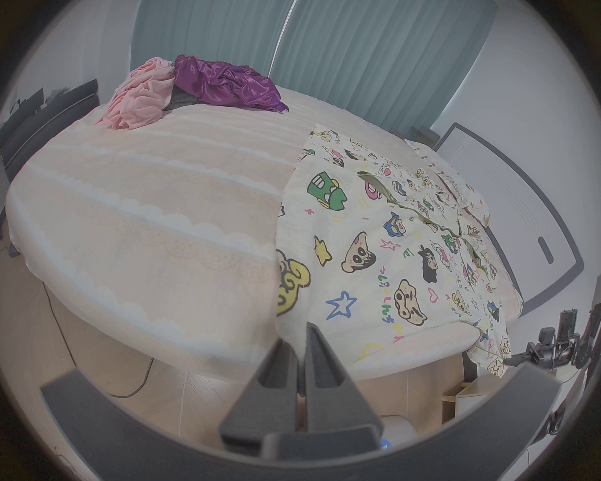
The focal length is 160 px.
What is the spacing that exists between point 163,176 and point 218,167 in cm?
6.2

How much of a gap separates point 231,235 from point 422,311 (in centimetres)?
19.2

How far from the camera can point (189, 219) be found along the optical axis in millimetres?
119

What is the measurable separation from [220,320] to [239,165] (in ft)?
0.565

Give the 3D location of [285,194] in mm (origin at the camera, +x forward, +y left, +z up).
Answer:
(163, 15, 47)

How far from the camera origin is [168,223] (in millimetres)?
110

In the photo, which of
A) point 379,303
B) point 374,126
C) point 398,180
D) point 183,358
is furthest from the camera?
point 374,126

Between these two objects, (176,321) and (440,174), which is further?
(440,174)

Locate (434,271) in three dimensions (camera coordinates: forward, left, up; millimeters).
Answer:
(173, -178, -41)

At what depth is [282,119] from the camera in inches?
13.98

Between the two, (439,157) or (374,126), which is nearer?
(439,157)

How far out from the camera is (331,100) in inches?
45.73

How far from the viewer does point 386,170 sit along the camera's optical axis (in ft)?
1.127

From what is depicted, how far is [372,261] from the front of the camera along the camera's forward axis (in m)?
0.147

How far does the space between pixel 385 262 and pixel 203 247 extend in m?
0.166

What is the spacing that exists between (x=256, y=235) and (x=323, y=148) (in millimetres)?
251

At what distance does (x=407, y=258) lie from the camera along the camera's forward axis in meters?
0.169

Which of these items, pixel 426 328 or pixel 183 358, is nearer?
pixel 183 358

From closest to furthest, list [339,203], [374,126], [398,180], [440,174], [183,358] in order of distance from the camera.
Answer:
[183,358], [339,203], [398,180], [440,174], [374,126]

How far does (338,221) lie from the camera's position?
156 millimetres

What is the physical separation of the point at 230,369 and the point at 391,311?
0.429ft

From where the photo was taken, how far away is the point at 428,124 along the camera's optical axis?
47.68 inches

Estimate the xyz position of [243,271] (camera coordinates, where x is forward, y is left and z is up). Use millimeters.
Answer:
(111, 40, -22)
